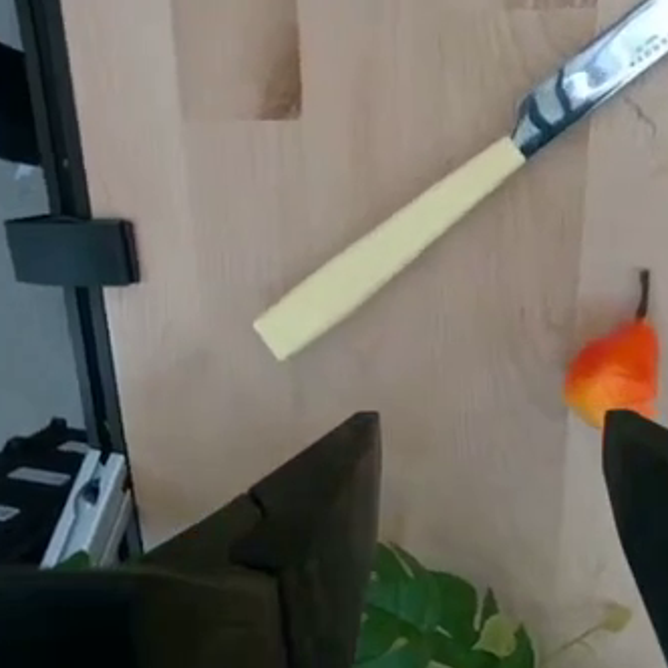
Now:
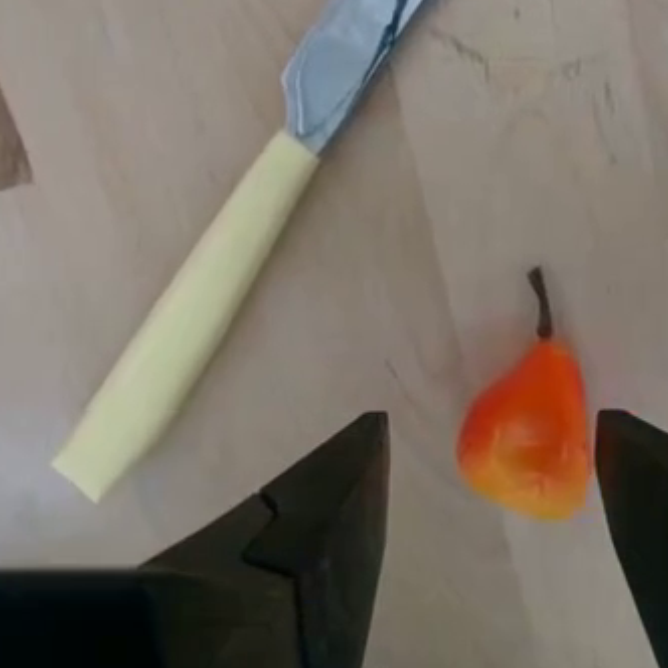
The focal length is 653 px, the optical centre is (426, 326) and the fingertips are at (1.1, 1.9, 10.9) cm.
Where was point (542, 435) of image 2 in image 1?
[631, 378]
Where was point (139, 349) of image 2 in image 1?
[349, 257]
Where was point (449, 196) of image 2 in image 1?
[602, 208]
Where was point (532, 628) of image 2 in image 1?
[563, 525]
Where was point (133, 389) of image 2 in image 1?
[335, 284]
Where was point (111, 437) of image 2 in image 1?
[307, 314]
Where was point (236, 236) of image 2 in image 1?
[445, 199]
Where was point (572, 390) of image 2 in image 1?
[652, 356]
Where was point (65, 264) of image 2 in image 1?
[300, 184]
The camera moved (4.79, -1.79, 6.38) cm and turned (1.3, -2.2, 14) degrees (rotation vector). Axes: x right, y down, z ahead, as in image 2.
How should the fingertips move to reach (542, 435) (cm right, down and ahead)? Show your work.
Same point in image 1: (631, 378)
Lens distortion: small
With the camera's turn undone = (631, 378) rotated by (-1.3, 2.2, -14) degrees = (667, 339)
Shift in x = 667 - 542 = 125 px
Pixels from centre = 667 - 426 = 241 px
Depth = (focal length * move right - pixels from centre * move ahead) / shift = (653 * 4.79 - 241 * 6.38) / 125 = (3127.87 - 1537.58) / 125 = 1590.29 / 125 = 12.7 cm
Right of the camera = (x - centre x) * depth / focal length = (542 - 426) * 12.7 / 653 = 2.3 cm
Down from the camera = (y - centre y) * depth / focal length = (435 - 326) * 12.7 / 653 = 2.1 cm
Offset = (right, down, depth) - fingertips = (2.3, 2.1, 12.7) - (1.1, 1.9, 10.9) = (1.2, 0.2, 1.8) cm
If I closed now, would that point be between the fingertips? no
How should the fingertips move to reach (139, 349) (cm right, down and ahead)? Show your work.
Same point in image 1: (349, 257)
Lens distortion: small
With the camera's turn undone = (349, 257) rotated by (-1.3, 2.2, -14) degrees = (362, 290)
Shift in x = 362 - 139 = 223 px
Pixels from centre = 362 - 426 = -64 px
Depth = (focal length * move right - pixels from centre * move ahead) / shift = (653 * 4.79 - (-64) * 6.38) / 223 = (3127.87 - (-408.32)) / 223 = 3536.19 / 223 = 15.9 cm
Right of the camera = (x - centre x) * depth / focal length = (139 - 426) * 15.9 / 653 = -7.0 cm
Down from the camera = (y - centre y) * depth / focal length = (349 - 326) * 15.9 / 653 = 0.6 cm
Offset = (right, down, depth) - fingertips = (-7.0, 0.6, 15.9) - (1.1, 1.9, 10.9) = (-8.1, -1.3, 5.0) cm
If I closed now, would that point be between the fingertips? no
